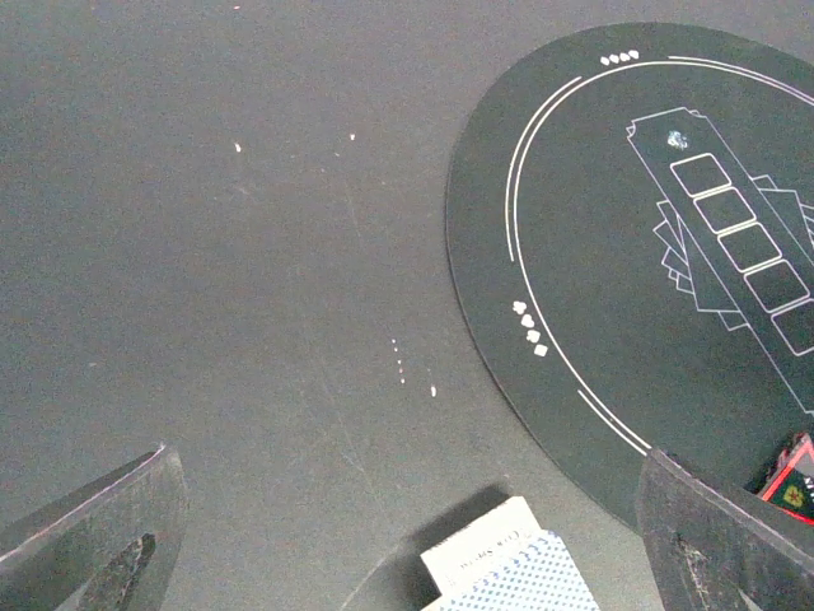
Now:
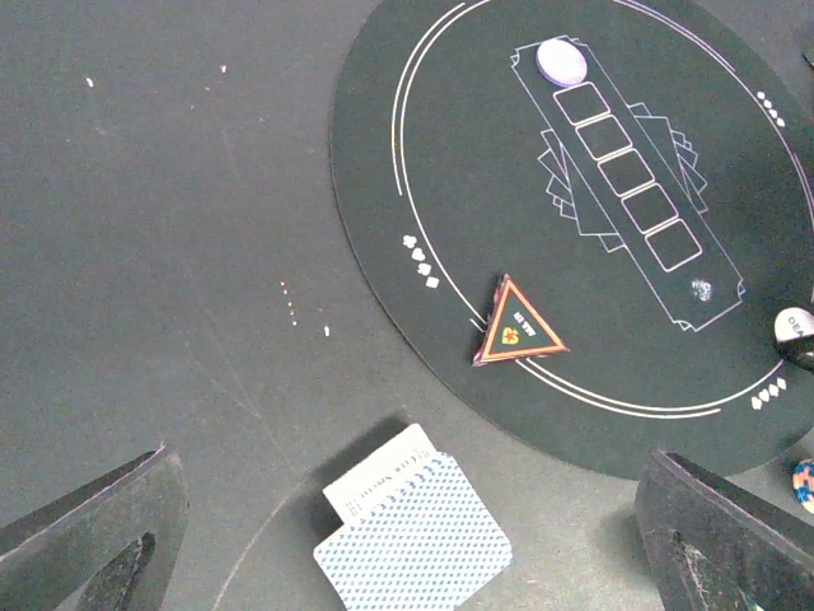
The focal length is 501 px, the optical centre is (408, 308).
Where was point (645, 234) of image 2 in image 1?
[771, 314]
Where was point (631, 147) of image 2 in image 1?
[755, 220]
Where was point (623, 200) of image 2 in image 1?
[746, 276]
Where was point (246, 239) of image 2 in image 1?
[362, 296]
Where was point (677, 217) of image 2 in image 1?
[808, 296]
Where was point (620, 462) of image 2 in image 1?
hidden
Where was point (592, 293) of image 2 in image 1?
[710, 373]
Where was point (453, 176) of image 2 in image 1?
[565, 244]
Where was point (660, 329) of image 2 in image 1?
[789, 417]
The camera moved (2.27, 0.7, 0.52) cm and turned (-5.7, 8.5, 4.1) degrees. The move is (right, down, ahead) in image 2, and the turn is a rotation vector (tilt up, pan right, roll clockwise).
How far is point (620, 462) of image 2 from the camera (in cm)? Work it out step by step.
Match in image 1: hidden, so can't triangulate
Estimated depth ≈ 33.5 cm
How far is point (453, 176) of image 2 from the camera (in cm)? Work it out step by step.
Match in image 1: (565, 244)
Lens distortion: small
Corrected for the turn = (565, 244) rotated by (5.7, -8.5, -4.1) degrees = (482, 187)
Disparity in x = 482 - 453 = 29 px
Pixels from centre = 482 - 408 = 74 px
Depth = (focal length * move right - pixels from centre * move ahead) / disparity = (501 * 2.27 - 74 * 0.52) / 29 = (1137.27 - 38.48) / 29 = 1098.79 / 29 = 37.9 cm
